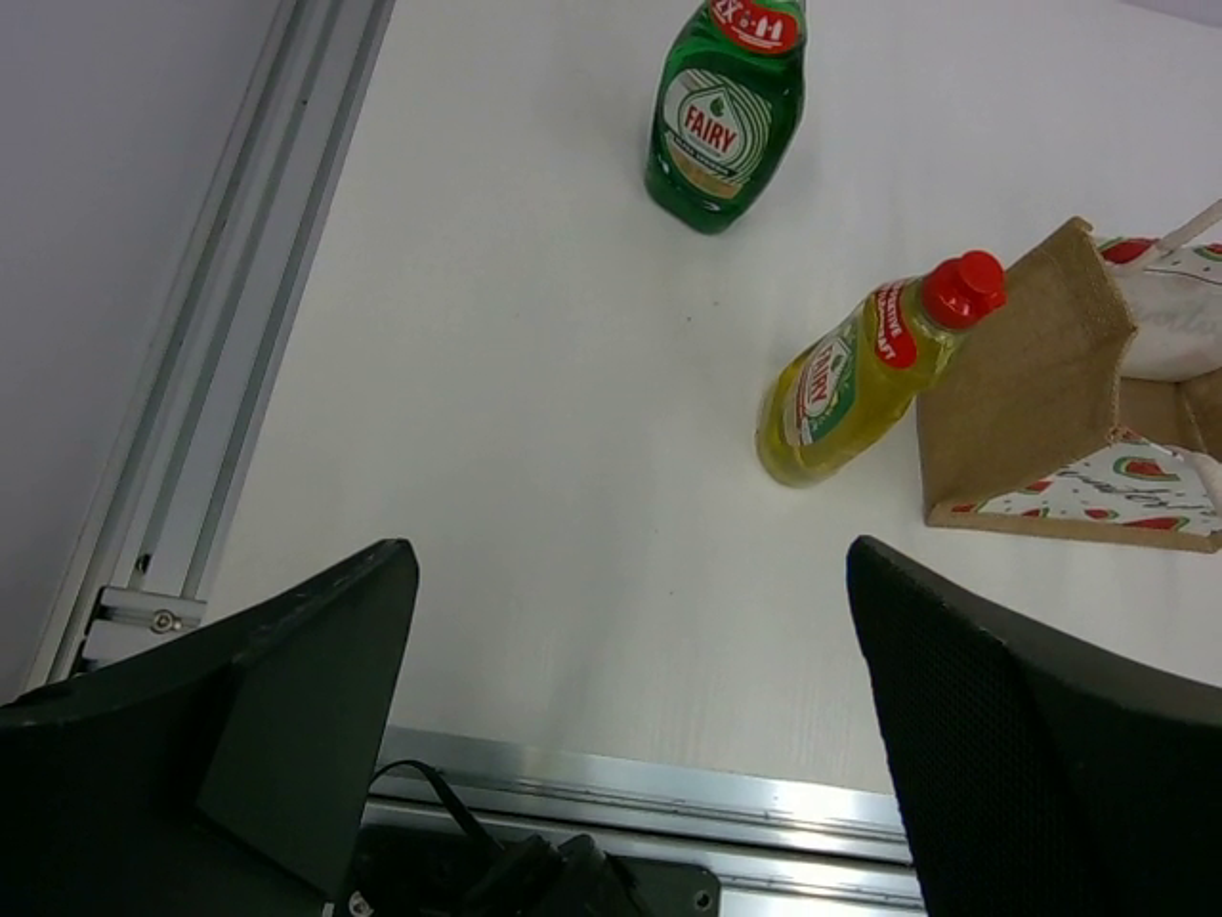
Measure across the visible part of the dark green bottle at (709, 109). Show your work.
Real size ≈ 9.3 cm
Opposite edges: (655, 100), (797, 124)
Size in the image = √((797 - 655)² + (124 - 100)²) = 144 px
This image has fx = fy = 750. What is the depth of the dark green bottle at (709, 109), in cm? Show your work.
Distance = focal length × real size / size in the image = 750 × 9.3 / 144 = 48.4 cm
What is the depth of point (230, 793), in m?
0.083
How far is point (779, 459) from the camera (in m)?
0.468
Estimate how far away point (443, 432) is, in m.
0.465
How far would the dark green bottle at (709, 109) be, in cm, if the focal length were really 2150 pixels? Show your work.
Distance = focal length × real size / size in the image = 2150 × 9.3 / 144 = 138.9 cm
